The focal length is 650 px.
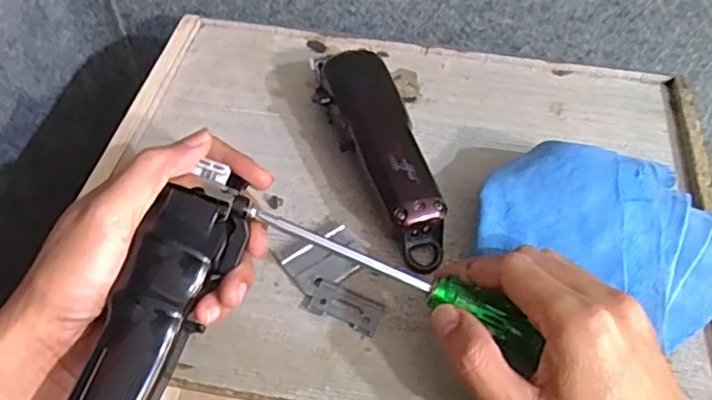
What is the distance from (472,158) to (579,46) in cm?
16.8

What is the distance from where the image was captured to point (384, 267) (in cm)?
38.9

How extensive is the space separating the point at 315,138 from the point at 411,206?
10.7 cm

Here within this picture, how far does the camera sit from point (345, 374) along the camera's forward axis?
1.144ft

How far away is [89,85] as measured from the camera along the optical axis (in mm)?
656

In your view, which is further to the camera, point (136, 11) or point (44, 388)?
point (136, 11)

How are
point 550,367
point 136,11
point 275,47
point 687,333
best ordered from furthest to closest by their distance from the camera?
1. point 136,11
2. point 275,47
3. point 687,333
4. point 550,367

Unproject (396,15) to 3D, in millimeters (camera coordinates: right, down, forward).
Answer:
(34, -154, 542)

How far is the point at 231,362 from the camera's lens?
0.35 meters

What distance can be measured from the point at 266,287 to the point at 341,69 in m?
0.16

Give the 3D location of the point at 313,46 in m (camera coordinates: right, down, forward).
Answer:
(-0.034, -0.122, 0.517)

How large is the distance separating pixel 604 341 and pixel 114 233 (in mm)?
228

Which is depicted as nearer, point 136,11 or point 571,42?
point 571,42

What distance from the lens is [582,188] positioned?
369 millimetres

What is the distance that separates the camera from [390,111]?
407mm

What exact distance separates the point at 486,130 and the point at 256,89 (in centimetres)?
17.3

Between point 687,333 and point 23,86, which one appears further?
point 23,86

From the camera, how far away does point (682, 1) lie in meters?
0.49

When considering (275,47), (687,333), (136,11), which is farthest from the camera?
(136,11)

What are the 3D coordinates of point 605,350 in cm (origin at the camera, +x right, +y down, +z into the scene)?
(10.6, 6.4, 27.6)

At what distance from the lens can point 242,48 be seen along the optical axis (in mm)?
515

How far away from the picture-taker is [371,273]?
0.39 meters

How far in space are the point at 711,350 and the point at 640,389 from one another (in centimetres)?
10.7
